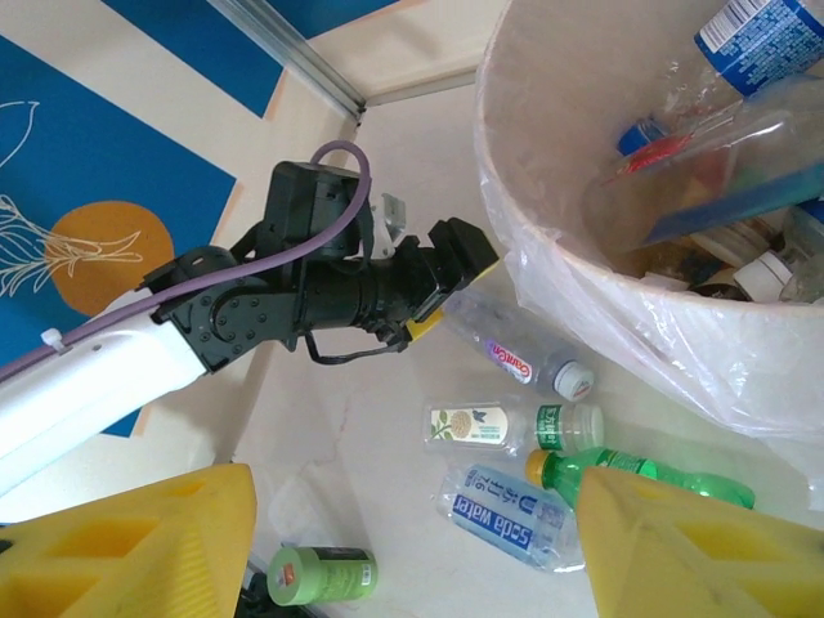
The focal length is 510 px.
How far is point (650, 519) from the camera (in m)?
0.07
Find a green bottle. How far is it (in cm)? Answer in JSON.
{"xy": [550, 470], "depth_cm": 41.5}
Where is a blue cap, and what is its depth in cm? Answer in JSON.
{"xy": [645, 131], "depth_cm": 32.4}
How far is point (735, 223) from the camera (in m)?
0.28
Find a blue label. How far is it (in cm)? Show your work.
Location: (484, 518)
Endpoints: (453, 503), (529, 540)
Size in the image = √((529 − 453)² + (540 − 503)²) = 85 px
Actual size ≈ 7.3 cm
Depth = focal length × actual size / size in the image = 510 × 7.3 / 85 = 43.8 cm
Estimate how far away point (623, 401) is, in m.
0.44
